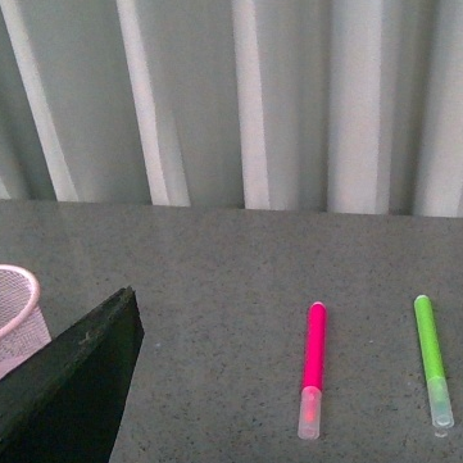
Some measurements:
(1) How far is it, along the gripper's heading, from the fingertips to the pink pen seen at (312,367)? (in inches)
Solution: 8 in
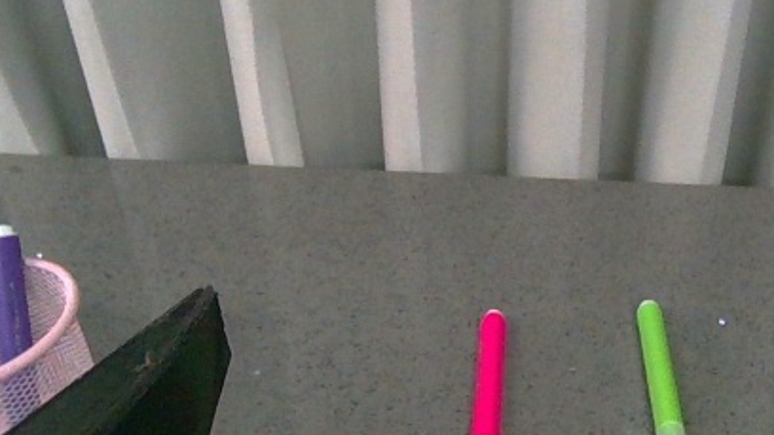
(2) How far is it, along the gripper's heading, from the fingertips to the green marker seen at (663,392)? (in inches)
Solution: 9 in
